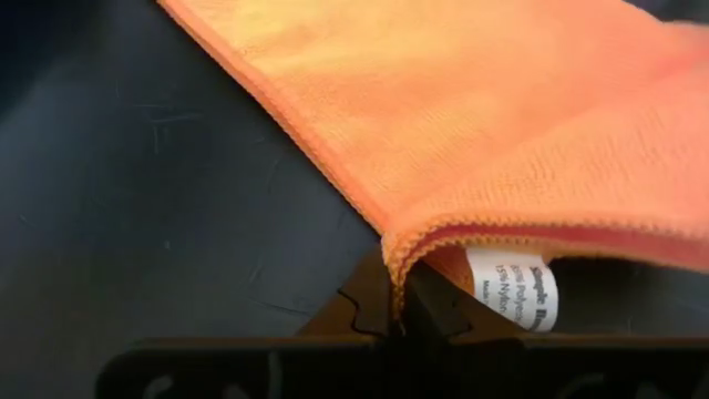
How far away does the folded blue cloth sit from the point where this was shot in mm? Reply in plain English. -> I don't see a folded blue cloth.
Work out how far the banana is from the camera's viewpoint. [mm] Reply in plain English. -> This image doesn't seem to have a banana in it.
